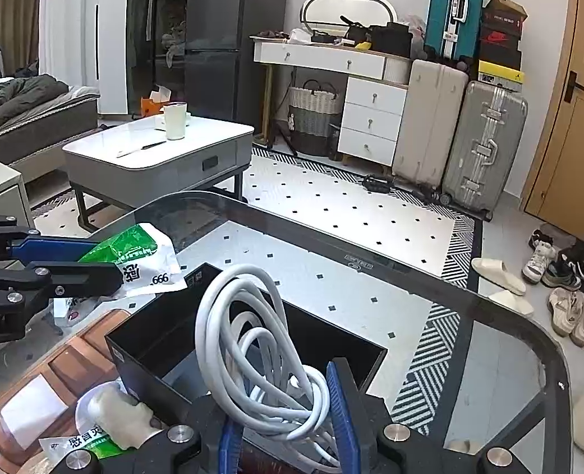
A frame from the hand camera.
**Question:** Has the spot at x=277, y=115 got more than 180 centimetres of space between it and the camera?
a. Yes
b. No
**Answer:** a

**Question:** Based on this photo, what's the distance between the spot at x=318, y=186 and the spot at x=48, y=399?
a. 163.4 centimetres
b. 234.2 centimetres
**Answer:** a

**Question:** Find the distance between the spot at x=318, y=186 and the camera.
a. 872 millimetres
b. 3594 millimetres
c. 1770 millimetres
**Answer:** c

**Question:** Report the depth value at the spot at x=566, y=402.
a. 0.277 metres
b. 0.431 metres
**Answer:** a

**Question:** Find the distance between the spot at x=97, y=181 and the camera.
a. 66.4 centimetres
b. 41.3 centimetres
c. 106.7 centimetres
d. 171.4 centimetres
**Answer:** c

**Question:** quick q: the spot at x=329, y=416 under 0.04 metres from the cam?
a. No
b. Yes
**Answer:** a

